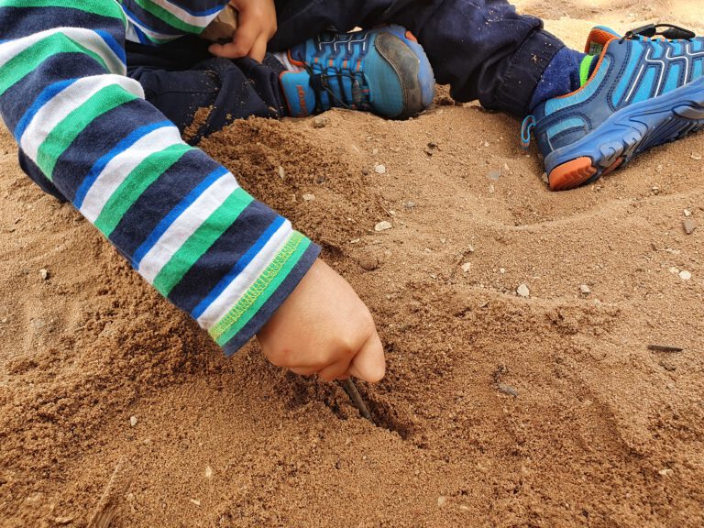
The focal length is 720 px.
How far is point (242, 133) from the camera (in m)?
0.600
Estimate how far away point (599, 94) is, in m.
0.661
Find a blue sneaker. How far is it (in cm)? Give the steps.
Position in the image: (359, 73)
Endpoints: (280, 77), (431, 71)
Size in pixels = √((431 - 280)² + (77 - 71)²) = 151 px
Actual size ≈ 15.0 cm
Distance = focal length × actual size / size in pixels = 720 × 15.0 / 151 = 71.5 cm
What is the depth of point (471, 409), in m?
0.455
